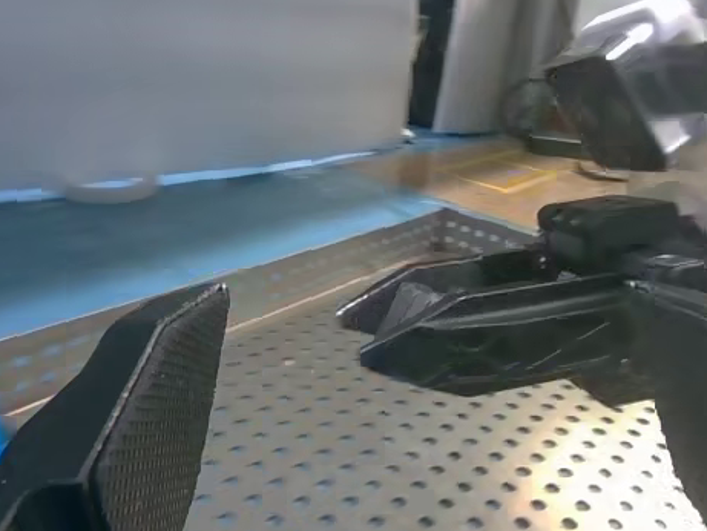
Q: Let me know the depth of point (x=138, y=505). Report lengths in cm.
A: It's about 6.9 cm away.
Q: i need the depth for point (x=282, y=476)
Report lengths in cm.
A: Its depth is about 26.0 cm.
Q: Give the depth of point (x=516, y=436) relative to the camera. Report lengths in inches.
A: Roughly 12.2 in.
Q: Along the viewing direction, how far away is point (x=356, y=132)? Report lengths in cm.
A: Depth: 82.2 cm.
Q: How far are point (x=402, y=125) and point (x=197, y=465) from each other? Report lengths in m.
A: 0.839 m
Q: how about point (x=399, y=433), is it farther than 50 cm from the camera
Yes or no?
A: no
